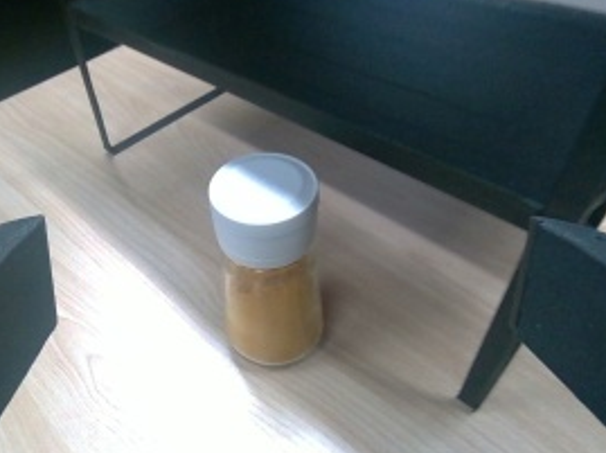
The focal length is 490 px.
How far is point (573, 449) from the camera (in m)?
0.307
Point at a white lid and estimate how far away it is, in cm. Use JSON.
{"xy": [264, 185], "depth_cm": 29.2}
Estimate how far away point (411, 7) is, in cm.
39.1
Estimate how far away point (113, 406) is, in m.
0.360
